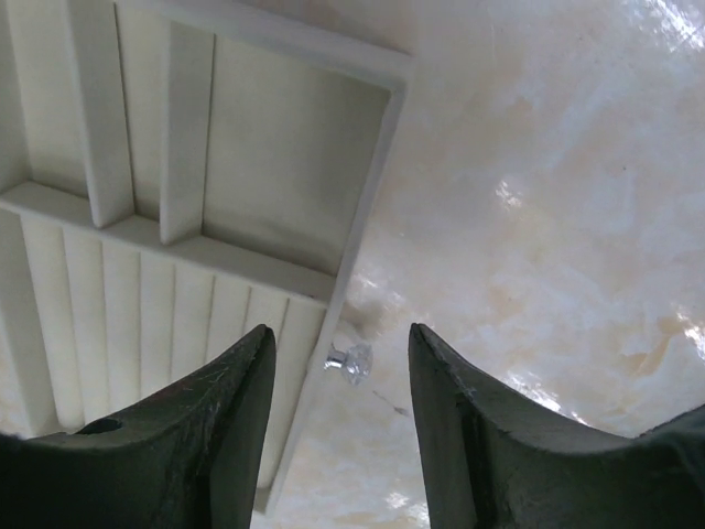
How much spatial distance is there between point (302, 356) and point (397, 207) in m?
0.088

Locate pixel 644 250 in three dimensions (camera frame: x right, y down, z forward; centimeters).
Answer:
(10.0, -0.5, 16.2)

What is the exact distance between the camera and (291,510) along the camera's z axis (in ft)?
0.967

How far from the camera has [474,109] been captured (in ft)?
0.478

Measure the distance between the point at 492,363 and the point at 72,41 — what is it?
192 mm

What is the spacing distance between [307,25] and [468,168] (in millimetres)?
66

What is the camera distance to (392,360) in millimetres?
210

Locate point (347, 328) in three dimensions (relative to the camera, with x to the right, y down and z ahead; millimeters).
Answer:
(-2, 28, 204)

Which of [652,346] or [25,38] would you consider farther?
[652,346]

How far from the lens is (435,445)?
0.335ft

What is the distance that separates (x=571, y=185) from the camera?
0.504 ft

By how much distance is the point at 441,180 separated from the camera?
0.525ft

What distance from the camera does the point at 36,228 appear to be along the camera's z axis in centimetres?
20.1

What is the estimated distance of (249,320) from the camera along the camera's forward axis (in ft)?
0.688

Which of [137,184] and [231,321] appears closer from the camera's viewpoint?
[137,184]

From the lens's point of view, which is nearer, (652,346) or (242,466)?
(242,466)

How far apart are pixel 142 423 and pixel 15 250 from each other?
0.182m

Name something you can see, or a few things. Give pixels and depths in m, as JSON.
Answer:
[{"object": "cream ridged drawer tray", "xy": [161, 222], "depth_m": 0.179}]
